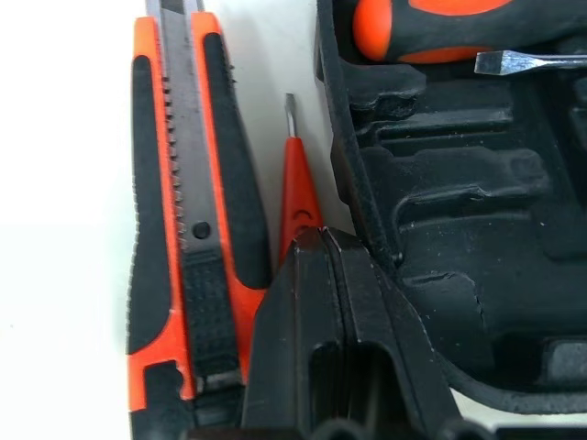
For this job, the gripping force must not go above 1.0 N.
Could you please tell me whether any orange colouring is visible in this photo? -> Yes, there is orange colouring in the photo.
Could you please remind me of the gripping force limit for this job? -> The gripping force limit for this job is 1.0 N.
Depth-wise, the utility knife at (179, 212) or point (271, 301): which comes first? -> point (271, 301)
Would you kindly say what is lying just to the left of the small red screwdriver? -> A utility knife is lying just to the left of the small red screwdriver.
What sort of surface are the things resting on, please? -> A plain white surface.
